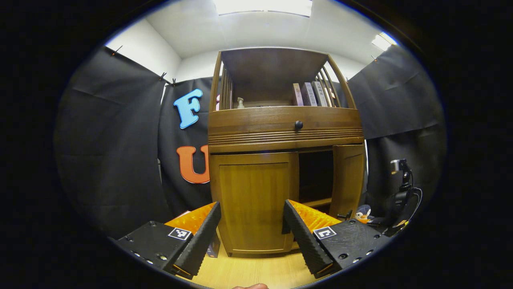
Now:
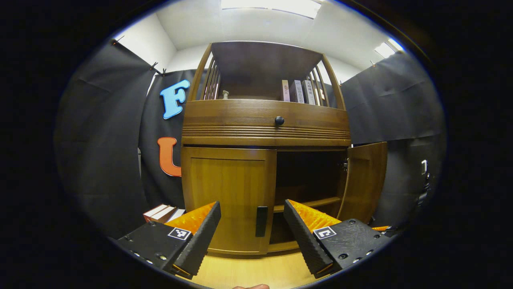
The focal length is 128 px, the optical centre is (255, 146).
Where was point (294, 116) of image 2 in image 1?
[311, 119]
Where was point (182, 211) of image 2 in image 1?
hidden
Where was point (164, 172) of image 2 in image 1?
[186, 180]
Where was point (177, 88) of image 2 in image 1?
[190, 97]
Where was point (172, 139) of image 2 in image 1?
[191, 148]
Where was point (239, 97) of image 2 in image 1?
[254, 103]
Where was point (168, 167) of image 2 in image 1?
[190, 175]
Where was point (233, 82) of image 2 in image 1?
[245, 89]
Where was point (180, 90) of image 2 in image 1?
[194, 99]
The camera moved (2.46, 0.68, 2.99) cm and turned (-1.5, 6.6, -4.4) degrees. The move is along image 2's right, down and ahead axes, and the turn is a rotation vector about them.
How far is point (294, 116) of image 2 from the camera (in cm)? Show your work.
Match in image 1: (311, 119)
Lens distortion: too large to triangulate
Depth ≈ 35.2 cm
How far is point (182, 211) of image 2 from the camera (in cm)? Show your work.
Match in image 1: hidden, so can't triangulate
Depth ≈ 43.2 cm
